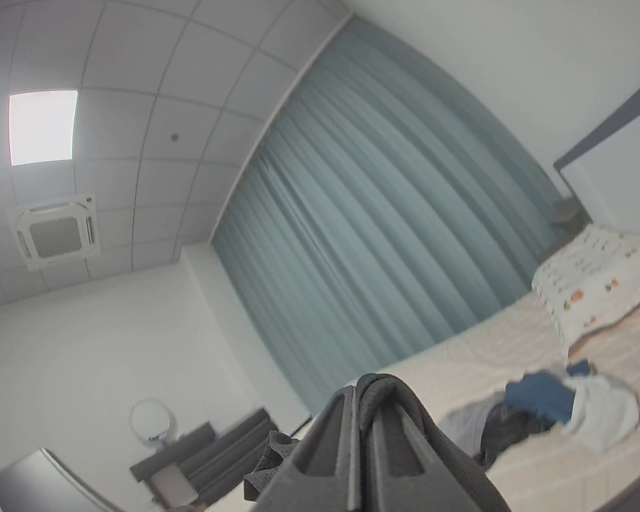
Need depth of the spot at (468, 427) from the camera. (in centimeters) Just the number. 35
How far from the spot at (468, 427) is the spot at (148, 187) in centimeters? Just the number. 290
Estimate the distance from the camera to the spot at (528, 247). (in centimeters) Just the number. 107
I'd like the distance from the camera to the spot at (204, 373). (in centimeters) Just the number. 264
From the camera, how far is the spot at (257, 121) in centimeters? Just the number. 220
Does the spot at (494, 325) lie beyond 200cm of the camera? Yes or no? no
